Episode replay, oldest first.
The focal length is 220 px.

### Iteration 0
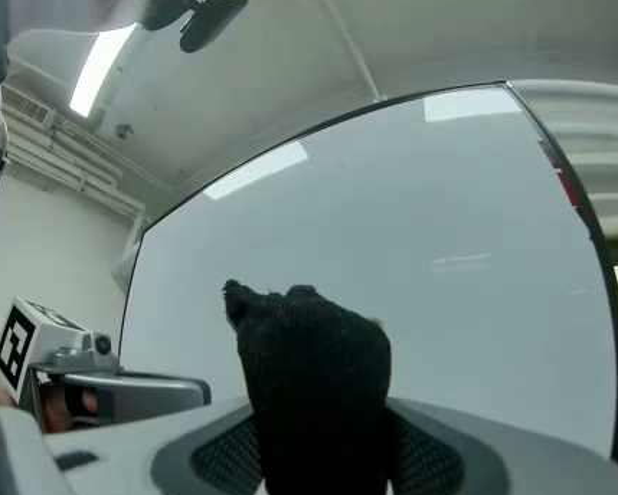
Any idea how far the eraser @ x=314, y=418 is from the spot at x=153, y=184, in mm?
4050 mm
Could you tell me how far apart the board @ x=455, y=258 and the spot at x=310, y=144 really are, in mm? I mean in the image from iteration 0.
376 mm
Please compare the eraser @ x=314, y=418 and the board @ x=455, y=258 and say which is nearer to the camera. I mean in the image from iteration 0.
the eraser

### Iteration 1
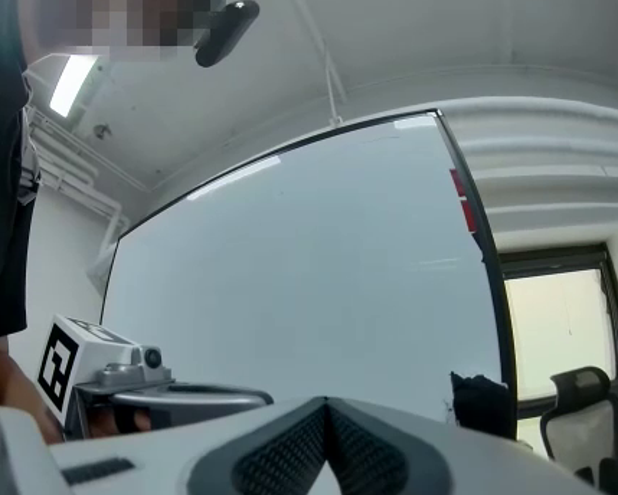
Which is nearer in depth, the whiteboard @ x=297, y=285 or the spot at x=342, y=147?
the whiteboard @ x=297, y=285
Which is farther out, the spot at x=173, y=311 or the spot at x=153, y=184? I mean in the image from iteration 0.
the spot at x=153, y=184
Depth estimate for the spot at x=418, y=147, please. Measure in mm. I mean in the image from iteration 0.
326 mm
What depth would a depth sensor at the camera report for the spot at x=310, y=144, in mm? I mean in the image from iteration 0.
467 mm
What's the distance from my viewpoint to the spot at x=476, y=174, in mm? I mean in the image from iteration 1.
993 mm
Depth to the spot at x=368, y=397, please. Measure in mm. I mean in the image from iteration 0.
77 mm
